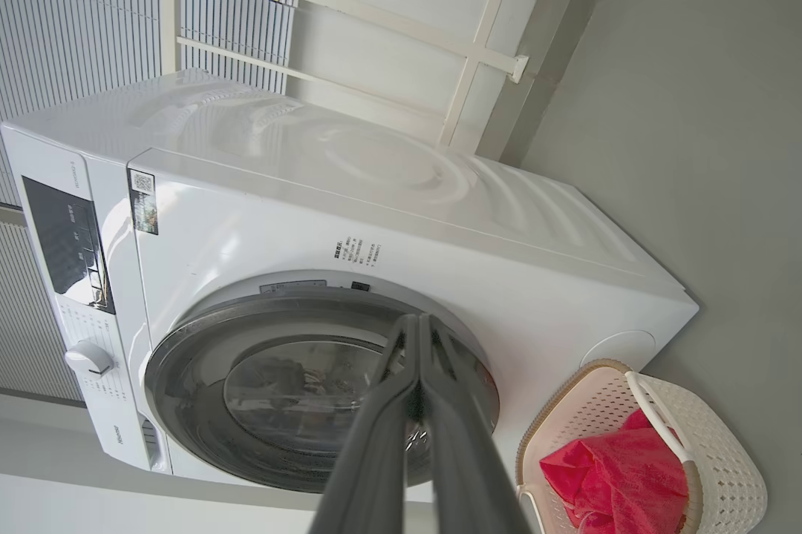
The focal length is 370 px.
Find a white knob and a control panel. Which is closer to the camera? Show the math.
White knob: at (88, 360), depth ≈ 44.5 cm
Control panel: at (66, 237), depth ≈ 36.7 cm
Compare the depths: 36.7 < 44.5
Closer: control panel
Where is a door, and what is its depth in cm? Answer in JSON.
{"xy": [186, 415], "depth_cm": 48.3}
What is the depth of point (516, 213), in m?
0.51
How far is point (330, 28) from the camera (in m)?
0.99
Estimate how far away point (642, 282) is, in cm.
44.3
